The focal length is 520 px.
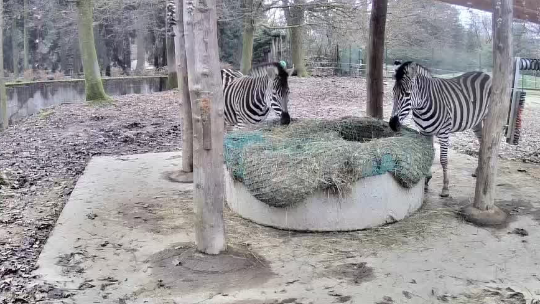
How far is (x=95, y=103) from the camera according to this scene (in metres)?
16.0

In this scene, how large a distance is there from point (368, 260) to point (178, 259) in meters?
1.76

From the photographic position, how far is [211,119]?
455 cm

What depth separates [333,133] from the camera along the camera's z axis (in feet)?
22.6

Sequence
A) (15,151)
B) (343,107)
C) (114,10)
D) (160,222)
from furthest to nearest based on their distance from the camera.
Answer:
(114,10)
(343,107)
(15,151)
(160,222)

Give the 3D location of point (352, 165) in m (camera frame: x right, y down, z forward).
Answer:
(0.87, 0.14, 5.46)

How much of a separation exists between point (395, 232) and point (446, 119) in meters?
2.23

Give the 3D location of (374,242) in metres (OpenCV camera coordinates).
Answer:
(1.06, 0.92, 5.29)

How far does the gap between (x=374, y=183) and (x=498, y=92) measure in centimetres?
175

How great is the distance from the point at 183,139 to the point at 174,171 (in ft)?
2.27

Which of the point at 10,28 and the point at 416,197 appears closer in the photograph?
the point at 416,197

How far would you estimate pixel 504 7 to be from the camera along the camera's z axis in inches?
222

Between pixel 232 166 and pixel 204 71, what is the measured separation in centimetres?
179

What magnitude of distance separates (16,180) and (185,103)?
2879 mm

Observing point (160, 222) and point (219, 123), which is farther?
point (160, 222)

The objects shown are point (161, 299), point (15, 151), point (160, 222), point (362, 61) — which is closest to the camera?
point (161, 299)

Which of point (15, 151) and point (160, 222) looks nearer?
point (160, 222)

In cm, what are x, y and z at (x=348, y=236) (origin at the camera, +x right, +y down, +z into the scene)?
(82, 88, 546)

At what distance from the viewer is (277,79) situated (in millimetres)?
8177

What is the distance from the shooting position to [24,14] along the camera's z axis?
2046 cm

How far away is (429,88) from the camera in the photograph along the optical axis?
280 inches

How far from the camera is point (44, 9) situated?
22.0 metres

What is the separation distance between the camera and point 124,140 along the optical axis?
438 inches
